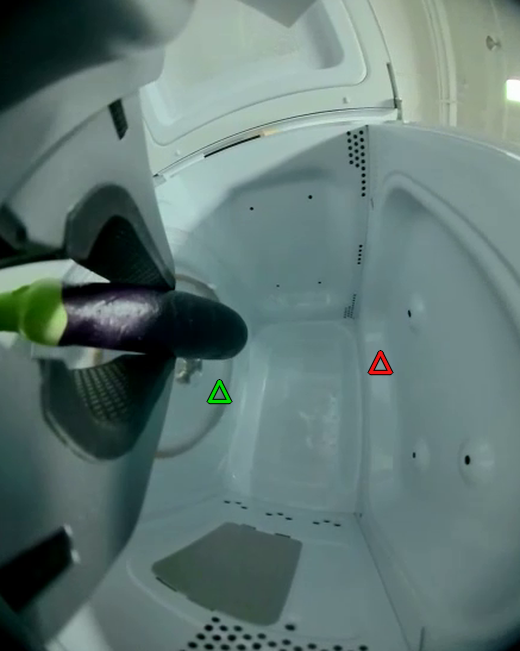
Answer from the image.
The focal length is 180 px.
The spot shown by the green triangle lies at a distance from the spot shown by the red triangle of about 19.6 centimeters.
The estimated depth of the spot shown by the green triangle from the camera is 21.0 centimeters.
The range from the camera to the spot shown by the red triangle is 18.3 centimeters.
